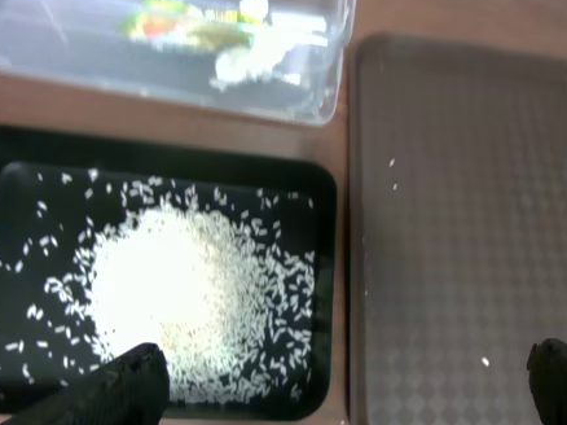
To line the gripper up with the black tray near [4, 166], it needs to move 262 mm to the left.
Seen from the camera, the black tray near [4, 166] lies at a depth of 319 mm.
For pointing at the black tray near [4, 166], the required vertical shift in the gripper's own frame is down.
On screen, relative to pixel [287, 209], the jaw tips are lower.
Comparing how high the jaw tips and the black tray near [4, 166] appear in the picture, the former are lower.
